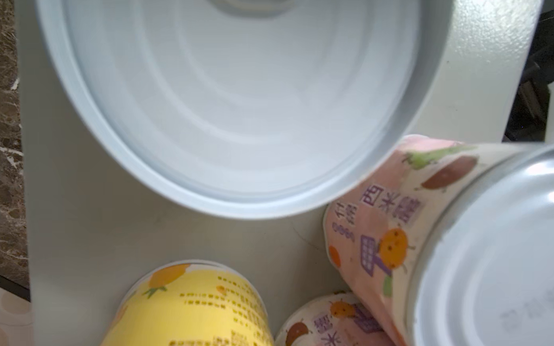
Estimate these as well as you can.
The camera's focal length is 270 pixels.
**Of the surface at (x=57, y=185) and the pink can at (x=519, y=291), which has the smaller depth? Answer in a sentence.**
It looks like the pink can at (x=519, y=291) is nearer.

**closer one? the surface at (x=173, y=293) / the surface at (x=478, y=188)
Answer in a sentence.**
That's the surface at (x=478, y=188).

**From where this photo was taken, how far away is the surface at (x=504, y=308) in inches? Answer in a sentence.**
Its depth is about 3.0in.

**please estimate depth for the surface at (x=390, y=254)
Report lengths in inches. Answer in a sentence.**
It's roughly 3.1in from the lens.

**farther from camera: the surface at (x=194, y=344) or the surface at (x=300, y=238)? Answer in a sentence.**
I'd go with the surface at (x=300, y=238).

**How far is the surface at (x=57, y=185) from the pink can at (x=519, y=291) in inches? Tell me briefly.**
roughly 6.2in

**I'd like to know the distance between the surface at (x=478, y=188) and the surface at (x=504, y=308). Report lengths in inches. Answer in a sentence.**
It's about 1.3in.

